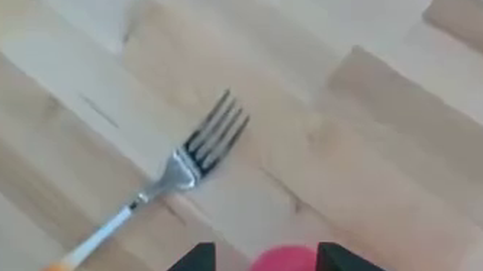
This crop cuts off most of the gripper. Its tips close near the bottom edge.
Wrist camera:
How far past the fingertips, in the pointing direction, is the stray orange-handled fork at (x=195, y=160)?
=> 179 millimeters
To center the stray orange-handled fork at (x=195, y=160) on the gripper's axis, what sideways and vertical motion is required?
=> 34 millimeters to the left and 29 millimeters down
